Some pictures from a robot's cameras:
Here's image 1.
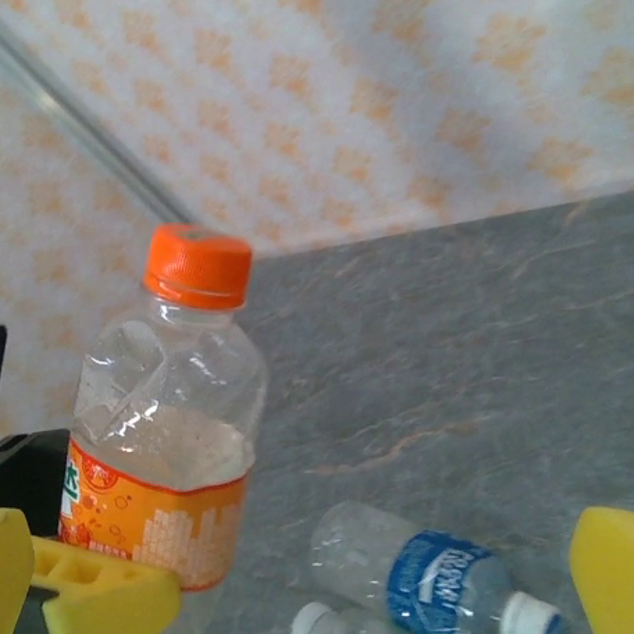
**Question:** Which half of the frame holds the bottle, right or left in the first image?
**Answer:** right

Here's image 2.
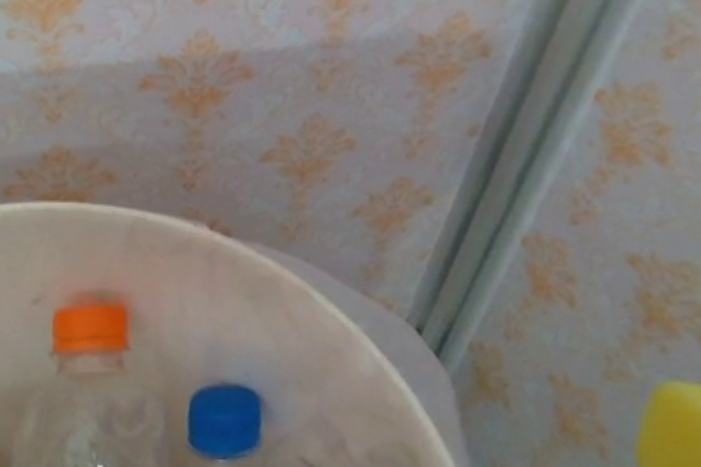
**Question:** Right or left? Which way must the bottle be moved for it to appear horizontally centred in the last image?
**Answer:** right

